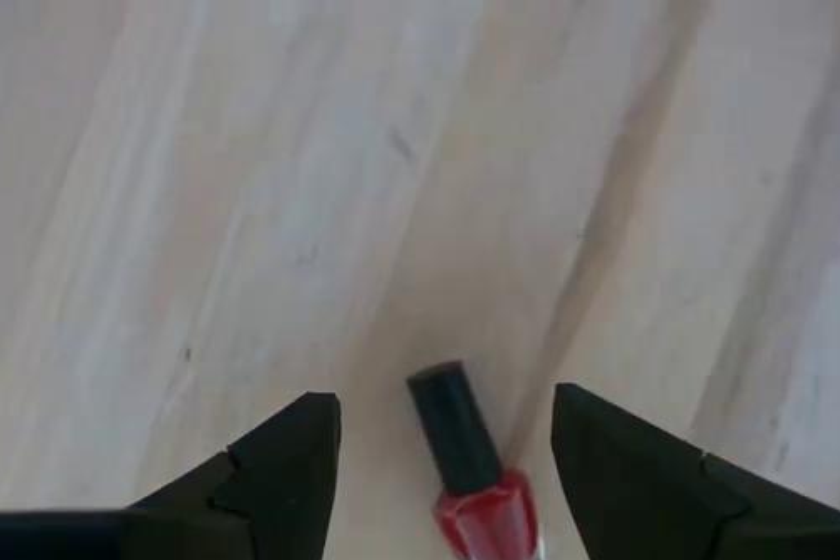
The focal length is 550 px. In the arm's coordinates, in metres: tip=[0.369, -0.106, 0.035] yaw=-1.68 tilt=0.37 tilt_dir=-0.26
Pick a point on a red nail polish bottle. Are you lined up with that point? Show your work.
Red nail polish bottle: at (483, 510)
Going straight down, the gripper lands at: (425, 382)
Offset right in the image ≈ 0.015 m
Offset up in the image ≈ -0.033 m
Image right, in the arm's axes = (cos(yaw), sin(yaw)) = (cos(-1.68), sin(-1.68)) = (-0.109, -0.994)
Image up, in the arm's axes = (-sin(yaw), cos(yaw)) = (0.994, -0.109)
Move = offset right × image right + offset up × image up = 0.015 × (-0.109, -0.994) + (-0.033) × (0.994, -0.109) = (-0.034, -0.011) m
Target = tip + move = (0.369, -0.106) + (-0.034, -0.011) = (0.335, -0.117) m
Length of the move = √((-0.034)² + (-0.011)²) = 0.036 m
Lined up (within 0.02 m)? 0.036 ≥ 0.02, so no
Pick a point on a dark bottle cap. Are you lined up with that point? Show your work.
Dark bottle cap: at (450, 416)
Going straight down, the gripper lands at: (425, 382)
Offset right in the image ≈ 0.006 m
Offset up in the image ≈ -0.008 m
Image right, in the arm's axes = (cos(yaw), sin(yaw)) = (cos(-1.68), sin(-1.68)) = (-0.109, -0.994)
Image up, in the arm's axes = (-sin(yaw), cos(yaw)) = (0.994, -0.109)
Move = offset right × image right + offset up × image up = 0.006 × (-0.109, -0.994) + (-0.008) × (0.994, -0.109) = (-0.009, -0.005) m
Target = tip + move = (0.369, -0.106) + (-0.009, -0.005) = (0.360, -0.111) m
Length of the move = √((-0.009)² + (-0.005)²) = 0.010 m
Lined up (within 0.02 m)? 0.010 < 0.02, so yes
